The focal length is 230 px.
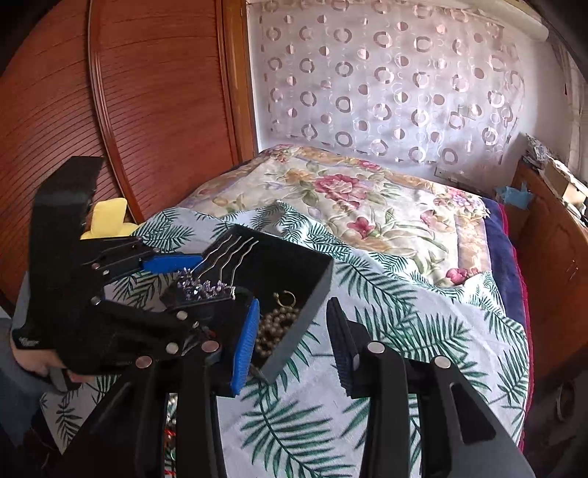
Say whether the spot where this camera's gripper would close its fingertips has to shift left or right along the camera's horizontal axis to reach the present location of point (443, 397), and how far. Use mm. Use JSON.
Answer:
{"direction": "right", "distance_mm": 46}

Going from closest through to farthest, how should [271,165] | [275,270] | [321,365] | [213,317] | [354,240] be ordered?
1. [213,317]
2. [321,365]
3. [275,270]
4. [354,240]
5. [271,165]

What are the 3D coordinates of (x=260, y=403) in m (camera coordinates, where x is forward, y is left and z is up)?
(0.167, 0.030, -0.139)

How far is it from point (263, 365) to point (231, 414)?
77mm

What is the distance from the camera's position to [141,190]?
78.1 cm

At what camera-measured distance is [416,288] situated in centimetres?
24.5

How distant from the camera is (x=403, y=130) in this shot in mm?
1491

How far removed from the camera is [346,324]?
9.3cm

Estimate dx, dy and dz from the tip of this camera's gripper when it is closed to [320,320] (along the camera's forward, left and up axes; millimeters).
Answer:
(99, -27, -40)

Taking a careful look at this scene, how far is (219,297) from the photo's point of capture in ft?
0.542

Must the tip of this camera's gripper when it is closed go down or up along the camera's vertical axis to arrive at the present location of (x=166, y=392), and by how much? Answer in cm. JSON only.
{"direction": "down", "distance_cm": 1.6}

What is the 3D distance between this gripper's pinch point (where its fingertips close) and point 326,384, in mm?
104

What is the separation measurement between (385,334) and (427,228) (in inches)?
28.41

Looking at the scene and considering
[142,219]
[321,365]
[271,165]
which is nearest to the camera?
[321,365]

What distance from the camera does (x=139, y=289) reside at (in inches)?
10.61

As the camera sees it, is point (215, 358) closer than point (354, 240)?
Yes

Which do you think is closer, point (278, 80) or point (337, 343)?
point (337, 343)

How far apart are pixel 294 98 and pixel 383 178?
49.54 inches

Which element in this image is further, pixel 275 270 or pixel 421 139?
pixel 421 139

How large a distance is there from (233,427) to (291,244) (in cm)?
19.0

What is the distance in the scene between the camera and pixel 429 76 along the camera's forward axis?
107.9 centimetres

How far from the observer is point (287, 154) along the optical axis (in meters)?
1.234

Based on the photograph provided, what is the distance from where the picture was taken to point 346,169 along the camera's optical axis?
1.147 m

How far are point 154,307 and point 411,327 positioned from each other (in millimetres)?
310

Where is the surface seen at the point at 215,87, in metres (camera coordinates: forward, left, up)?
(0.910, 0.403, 0.834)

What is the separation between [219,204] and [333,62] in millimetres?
1550

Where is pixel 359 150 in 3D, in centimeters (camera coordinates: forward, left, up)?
(179.6, -58.3, 85.4)
